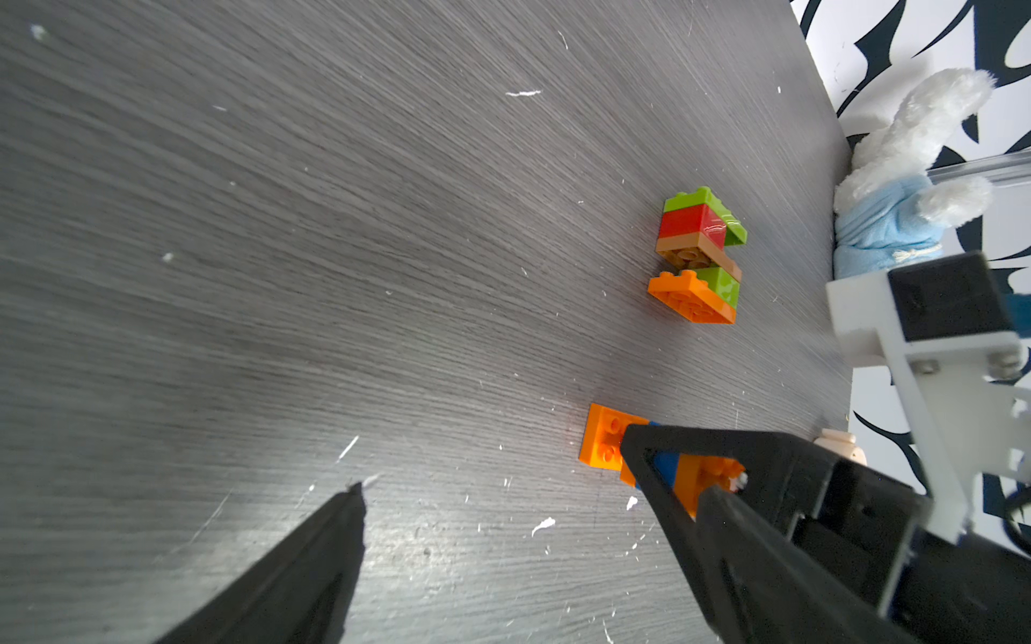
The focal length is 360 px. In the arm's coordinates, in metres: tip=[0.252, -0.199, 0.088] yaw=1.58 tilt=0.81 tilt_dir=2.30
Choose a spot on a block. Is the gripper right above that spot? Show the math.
Block: at (682, 291)
Spot straight below the gripper: (418, 443)
Offset right in the image ~ 0.164 m
Offset up in the image ~ 0.065 m
Image right, in the arm's axes = (cos(yaw), sin(yaw)) = (cos(1.58), sin(1.58)) = (-0.009, 1.000)
Image up, in the arm's axes = (-sin(yaw), cos(yaw)) = (-1.000, -0.009)
Move = offset right * image right + offset up * image up = 0.164 * (-0.009, 1.000) + 0.065 * (-1.000, -0.009) = (-0.066, 0.163) m
New position = tip + move = (0.252, -0.199) + (-0.066, 0.163) = (0.186, -0.036) m
Length of the move = sqrt((-0.066)**2 + 0.163**2) = 0.176 m
Lined up (within 0.02 m)? 0.176 >= 0.02, so no
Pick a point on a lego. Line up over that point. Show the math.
Lego: at (714, 276)
Spot straight below the gripper: (418, 443)
Offset right in the image ~ 0.194 m
Offset up in the image ~ 0.077 m
Image right, in the arm's axes = (cos(yaw), sin(yaw)) = (cos(1.58), sin(1.58)) = (-0.009, 1.000)
Image up, in the arm's axes = (-sin(yaw), cos(yaw)) = (-1.000, -0.009)
Move = offset right * image right + offset up * image up = 0.194 * (-0.009, 1.000) + 0.077 * (-1.000, -0.009) = (-0.079, 0.193) m
New position = tip + move = (0.252, -0.199) + (-0.079, 0.193) = (0.173, -0.006) m
Length of the move = sqrt((-0.079)**2 + 0.193**2) = 0.209 m
Lined up before moving (within 0.02 m)? 0.209 >= 0.02, so no
